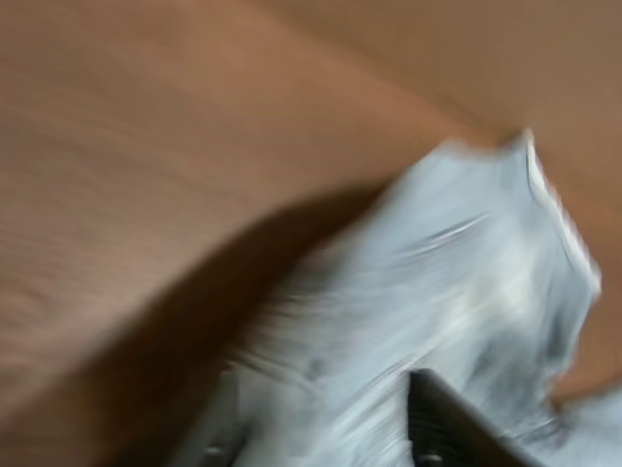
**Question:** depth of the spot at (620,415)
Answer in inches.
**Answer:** around 17.4 inches

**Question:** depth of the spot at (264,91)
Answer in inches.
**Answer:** around 12.3 inches

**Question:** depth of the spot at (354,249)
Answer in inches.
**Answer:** around 12.2 inches

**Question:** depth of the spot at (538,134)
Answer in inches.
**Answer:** around 18.2 inches

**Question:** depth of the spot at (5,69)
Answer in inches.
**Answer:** around 9.0 inches

